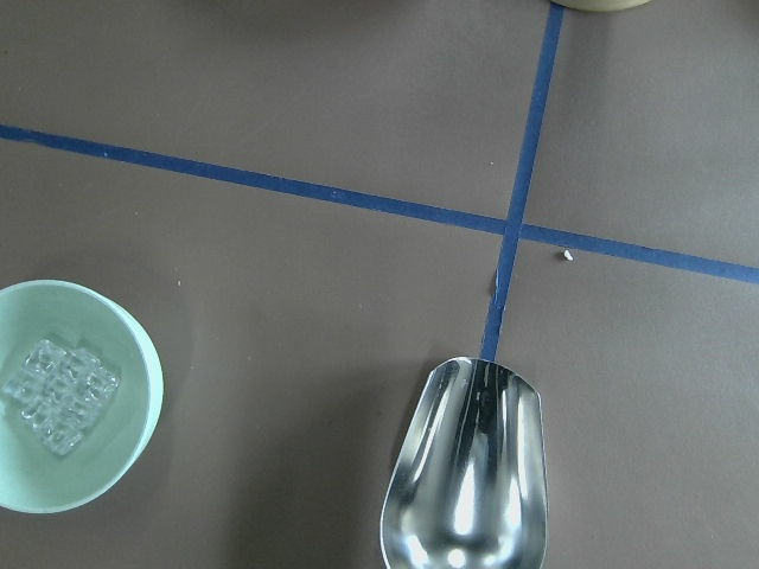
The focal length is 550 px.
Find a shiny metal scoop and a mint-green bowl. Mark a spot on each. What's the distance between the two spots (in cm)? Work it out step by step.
Shiny metal scoop: pixel (465, 506), depth ≈ 33.0 cm
Mint-green bowl: pixel (40, 483), depth ≈ 34.4 cm
Gap in the image plane ≈ 26.5 cm
Depth gap = 34.4 − 33.0 = 1.4 cm
Straight-line distance = √(gap in the image plane² + depth gap²) = √(26.5² + 1.4²) = 26.5 cm
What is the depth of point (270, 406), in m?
0.369
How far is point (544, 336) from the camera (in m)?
0.362
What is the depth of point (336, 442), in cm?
36.5
